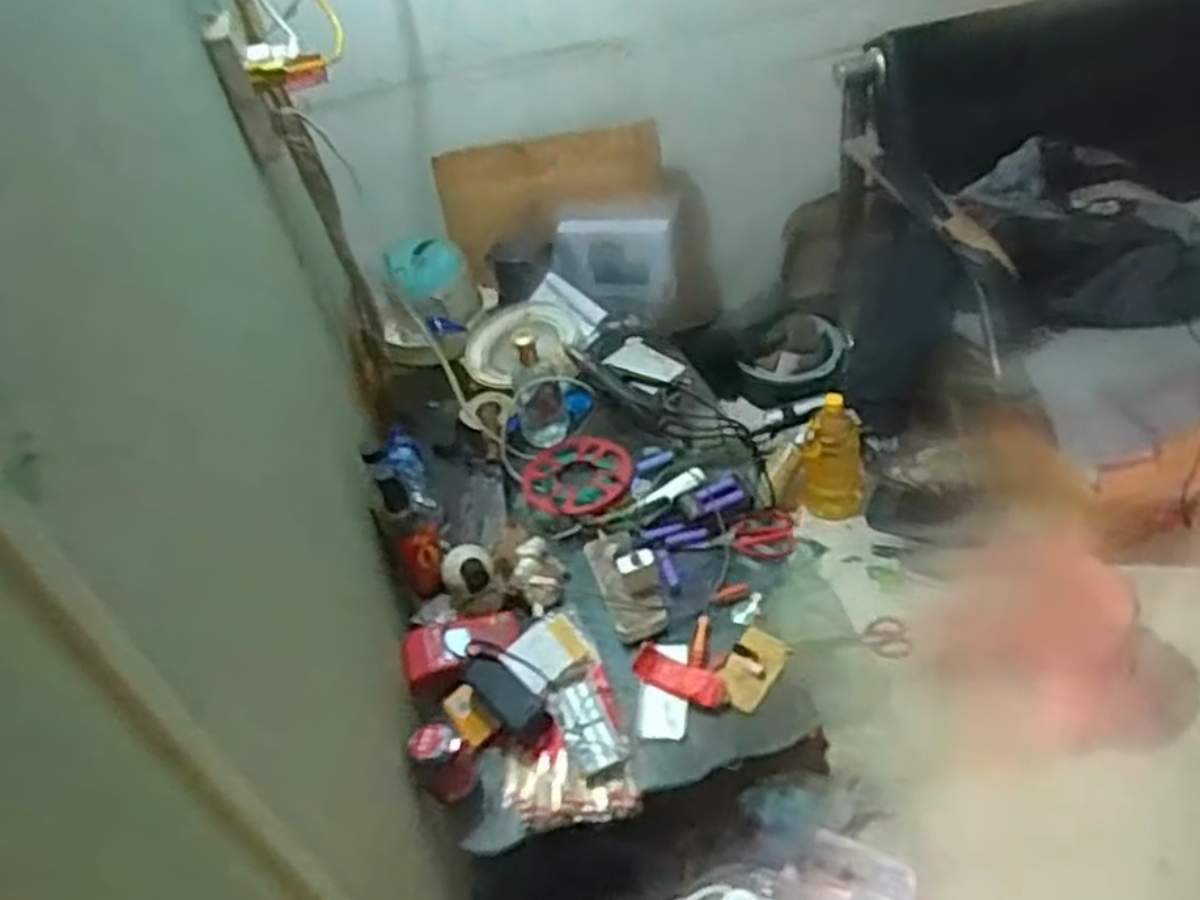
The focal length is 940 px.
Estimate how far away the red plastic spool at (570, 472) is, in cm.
157.5
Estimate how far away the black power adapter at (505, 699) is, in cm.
124.9
